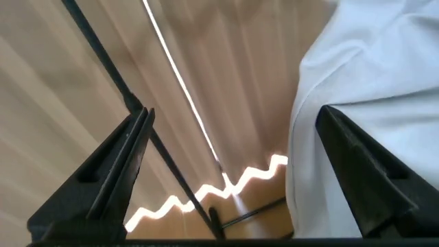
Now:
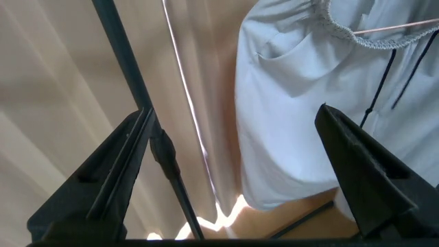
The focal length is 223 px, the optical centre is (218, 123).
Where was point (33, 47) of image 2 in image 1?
[63, 43]
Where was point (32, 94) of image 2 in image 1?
[66, 75]
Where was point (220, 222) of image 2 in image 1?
[228, 190]
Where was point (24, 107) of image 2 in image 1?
[62, 84]
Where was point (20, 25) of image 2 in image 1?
[55, 29]
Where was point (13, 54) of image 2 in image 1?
[52, 49]
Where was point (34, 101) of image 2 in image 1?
[68, 80]
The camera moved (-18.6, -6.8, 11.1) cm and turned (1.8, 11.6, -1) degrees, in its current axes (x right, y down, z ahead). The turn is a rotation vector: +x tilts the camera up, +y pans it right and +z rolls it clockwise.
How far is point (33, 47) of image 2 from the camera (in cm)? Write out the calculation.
In image 1: (63, 43)
Lens distortion: small
With the camera's turn undone = (63, 43) rotated by (-1.8, -11.6, 1) degrees = (-12, 33)
Disparity in x = -12 - 33 = -45 px
Pixels from centre = -12 - 218 = -230 px
Depth = (focal length * move right - pixels from centre * move ahead) / disparity = (223 * (-18.6) - (-230) * 11.1) / (-45) = (-4147.8 - (-2553)) / (-45) = -1594.8 / (-45) = 35.4 cm
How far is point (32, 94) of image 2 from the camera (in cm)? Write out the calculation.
In image 1: (66, 75)
Lens distortion: small
With the camera's turn undone = (66, 75) rotated by (-1.8, -11.6, 1) degrees = (-9, 71)
Disparity in x = -9 - 32 = -41 px
Pixels from centre = -9 - 218 = -227 px
Depth = (focal length * move right - pixels from centre * move ahead) / disparity = (223 * (-18.6) - (-227) * 11.1) / (-41) = (-4147.8 - (-2519.7)) / (-41) = -1628.1 / (-41) = 39.7 cm
